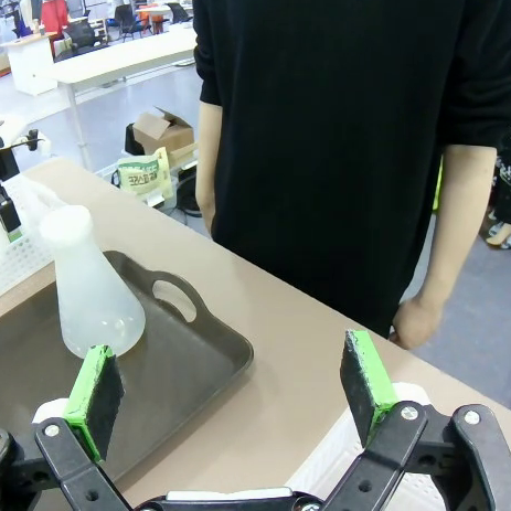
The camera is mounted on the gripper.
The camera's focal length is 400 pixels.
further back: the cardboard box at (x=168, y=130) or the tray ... The cardboard box
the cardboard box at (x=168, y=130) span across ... 32 centimeters
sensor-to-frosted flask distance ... 41 centimeters
